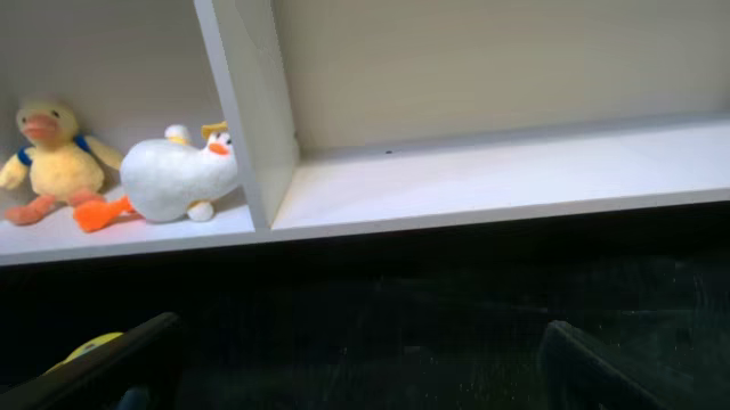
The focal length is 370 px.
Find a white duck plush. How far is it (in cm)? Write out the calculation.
Pixel: (178, 177)
Edge pixels: (150, 140), (158, 221)
Apparent size = √((158 − 150)² + (221 − 140)²) = 81 px
Real size ≈ 7.3 cm
Depth = focal length × real size / apparent size = 370 × 7.3 / 81 = 33.3 cm
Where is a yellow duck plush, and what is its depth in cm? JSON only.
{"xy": [66, 174], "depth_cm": 39.7}
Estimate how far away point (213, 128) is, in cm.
33.3
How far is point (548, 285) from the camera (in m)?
0.346
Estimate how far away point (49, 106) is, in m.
0.393
